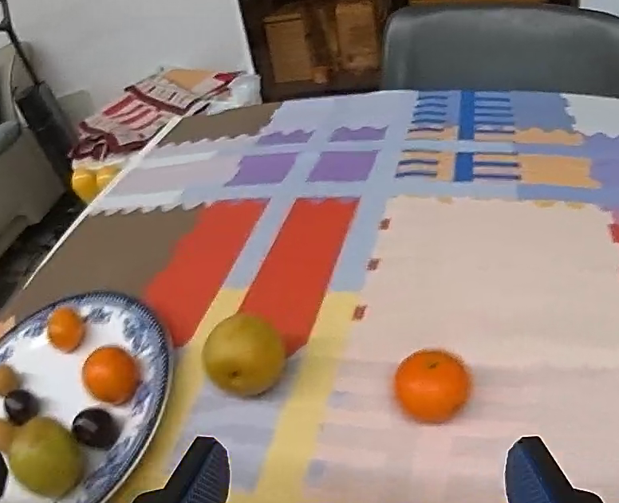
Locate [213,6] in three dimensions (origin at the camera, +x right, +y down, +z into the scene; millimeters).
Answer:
(-348, -849, 1534)

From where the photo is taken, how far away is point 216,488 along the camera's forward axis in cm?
10.3

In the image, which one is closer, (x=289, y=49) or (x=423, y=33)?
(x=423, y=33)

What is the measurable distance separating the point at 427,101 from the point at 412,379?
0.45 m

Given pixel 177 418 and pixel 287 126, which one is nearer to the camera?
pixel 177 418

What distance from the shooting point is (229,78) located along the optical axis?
1.52 metres

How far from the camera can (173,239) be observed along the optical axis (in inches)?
17.86

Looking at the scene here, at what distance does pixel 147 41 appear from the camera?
166.6cm

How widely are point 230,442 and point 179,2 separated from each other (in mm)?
1673

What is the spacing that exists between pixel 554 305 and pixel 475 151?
0.22m

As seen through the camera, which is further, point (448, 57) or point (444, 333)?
point (448, 57)

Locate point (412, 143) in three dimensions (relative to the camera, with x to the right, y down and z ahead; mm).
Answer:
(107, -117, 507)

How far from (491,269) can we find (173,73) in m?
1.57

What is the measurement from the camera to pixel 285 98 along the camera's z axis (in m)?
1.34

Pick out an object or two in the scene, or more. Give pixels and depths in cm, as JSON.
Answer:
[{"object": "loose orange", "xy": [432, 386], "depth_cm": 23.8}, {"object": "loose pear", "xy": [245, 355], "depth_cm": 26.9}, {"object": "blue-and-white plate", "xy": [157, 347], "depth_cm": 32.5}]

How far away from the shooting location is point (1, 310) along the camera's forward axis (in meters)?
1.75

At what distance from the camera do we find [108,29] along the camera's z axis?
166.0 cm

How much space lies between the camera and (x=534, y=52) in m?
0.59
